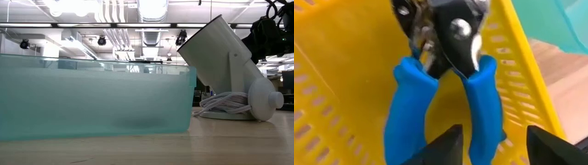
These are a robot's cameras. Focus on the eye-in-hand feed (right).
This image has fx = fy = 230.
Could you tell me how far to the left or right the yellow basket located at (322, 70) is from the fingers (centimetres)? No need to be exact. 10 cm left
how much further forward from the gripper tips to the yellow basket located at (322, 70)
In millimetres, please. 37 mm
